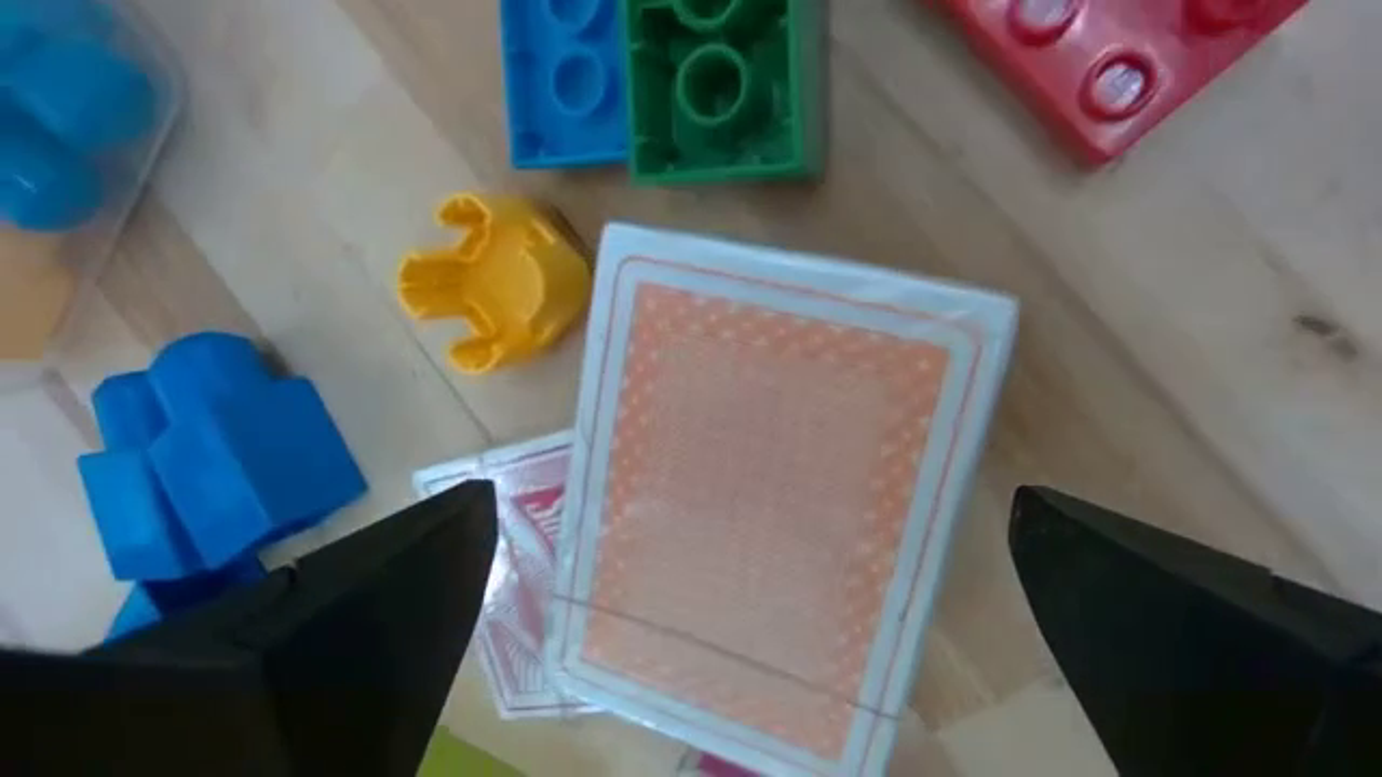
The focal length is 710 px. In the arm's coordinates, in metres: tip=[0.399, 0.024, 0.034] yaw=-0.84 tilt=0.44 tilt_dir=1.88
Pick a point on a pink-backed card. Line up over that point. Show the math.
Pink-backed card: at (754, 475)
Going straight down, the gripper lands at: (771, 497)
Error right in the picture: about -0.003 m
Error up in the picture: about 0.004 m
Picture right, in the arm's axes = (cos(yaw), sin(yaw)) = (cos(-0.84), sin(-0.84)) = (0.667, -0.745)
Picture up, in the arm's axes = (-sin(yaw), cos(yaw)) = (0.745, 0.667)
Move = error right * picture right + error up * picture up = -0.003 * (0.667, -0.745) + 0.004 * (0.745, 0.667) = (0.001, 0.005) m
New position = tip + move = (0.399, 0.024) + (0.001, 0.005) = (0.400, 0.029) m
Length of the move = sqrt(0.001^2 + 0.005^2) = 0.005 m
Already lined up (within 0.02 m)? 0.005 < 0.02, so yes
